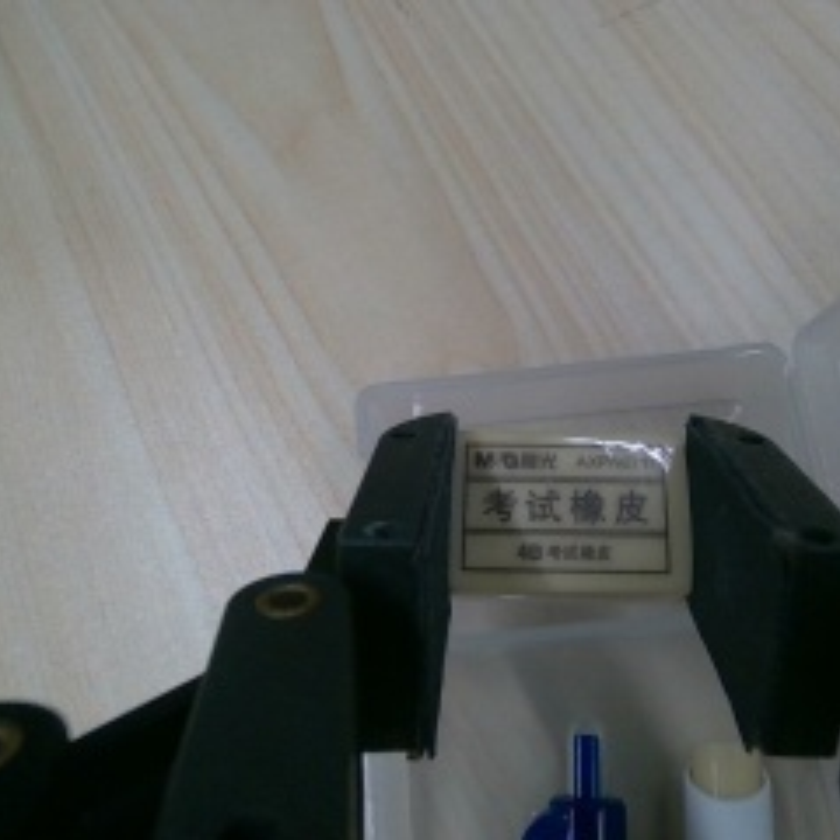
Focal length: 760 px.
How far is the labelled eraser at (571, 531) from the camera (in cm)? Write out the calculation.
True size: about 1.8 cm
Edges: (571, 591), (573, 437)
Apparent size = sqrt((573 - 571)^2 + (591 - 437)^2) = 154 px
Depth = focal length * true size / apparent size = 760 * 1.8 / 154 = 8.9 cm
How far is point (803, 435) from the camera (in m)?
0.140
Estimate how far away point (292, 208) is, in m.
0.164
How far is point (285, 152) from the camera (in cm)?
16.9
